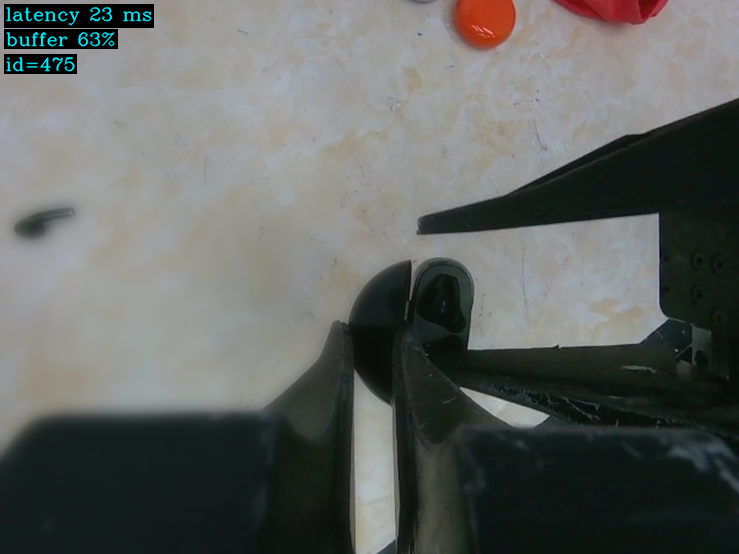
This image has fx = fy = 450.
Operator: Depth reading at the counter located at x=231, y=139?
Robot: 30.8 cm, roughly.
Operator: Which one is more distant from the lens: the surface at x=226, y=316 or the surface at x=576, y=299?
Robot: The surface at x=576, y=299 is the farther one.
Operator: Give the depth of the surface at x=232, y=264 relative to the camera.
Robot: It's 30.2 cm away.
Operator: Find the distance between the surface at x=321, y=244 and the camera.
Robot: Depth: 31.7 cm.
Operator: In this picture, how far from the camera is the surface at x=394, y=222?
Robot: I'd say 33.0 cm.
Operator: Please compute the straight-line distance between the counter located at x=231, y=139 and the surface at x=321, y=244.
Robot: Approximately 9.4 cm.
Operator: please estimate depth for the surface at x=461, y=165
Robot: Roughly 34.6 cm.
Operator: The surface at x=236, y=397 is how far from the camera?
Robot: About 29.6 cm.
